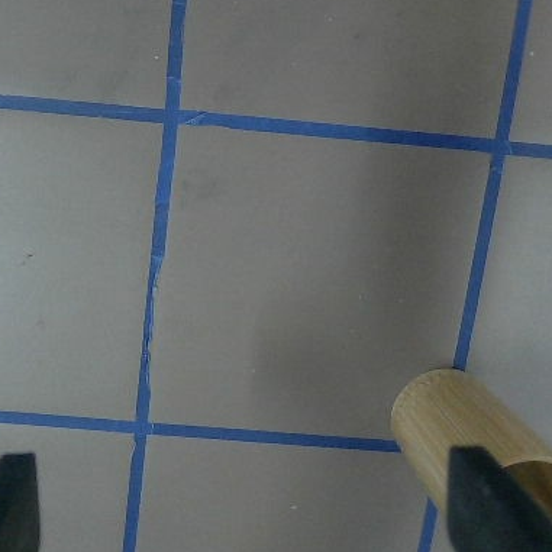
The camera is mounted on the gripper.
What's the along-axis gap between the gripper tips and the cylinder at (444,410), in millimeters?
296
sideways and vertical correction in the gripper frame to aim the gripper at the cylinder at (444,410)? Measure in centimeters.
16.4 to the right, then 10.6 down
